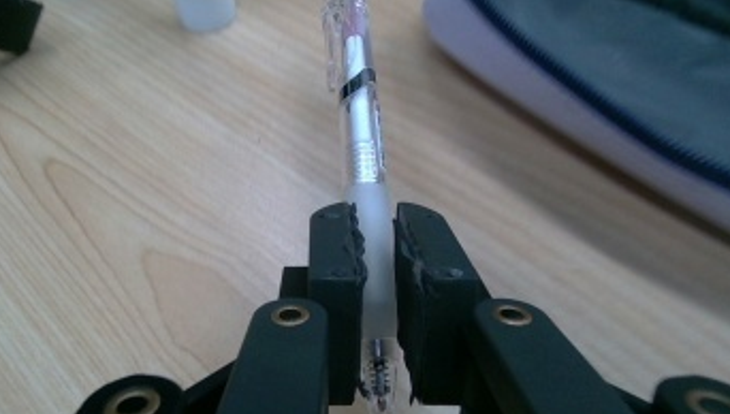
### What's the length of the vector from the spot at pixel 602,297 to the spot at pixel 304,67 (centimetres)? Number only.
13.7

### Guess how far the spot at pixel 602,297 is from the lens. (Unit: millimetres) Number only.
138

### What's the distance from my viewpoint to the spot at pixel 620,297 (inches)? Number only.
5.5

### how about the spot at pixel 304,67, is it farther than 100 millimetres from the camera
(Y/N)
Y

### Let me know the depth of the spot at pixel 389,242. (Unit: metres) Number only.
0.098

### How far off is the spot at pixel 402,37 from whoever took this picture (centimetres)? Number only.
20.4

